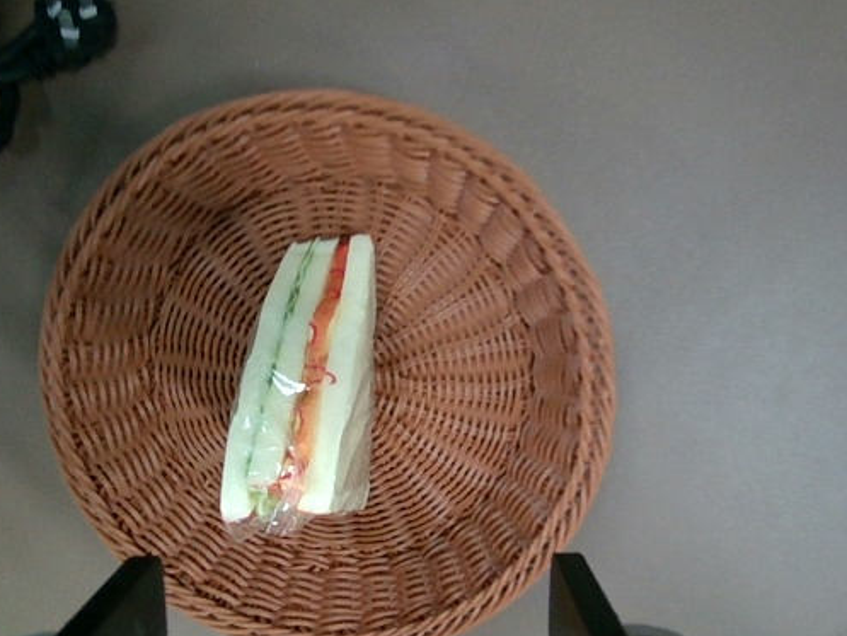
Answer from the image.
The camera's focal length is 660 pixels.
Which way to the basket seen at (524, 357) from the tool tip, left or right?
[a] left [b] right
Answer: [b] right
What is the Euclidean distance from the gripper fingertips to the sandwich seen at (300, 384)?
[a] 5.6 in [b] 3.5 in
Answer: [a] 5.6 in
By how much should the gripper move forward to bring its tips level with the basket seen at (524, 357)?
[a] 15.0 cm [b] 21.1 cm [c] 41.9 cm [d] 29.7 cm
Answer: [b] 21.1 cm
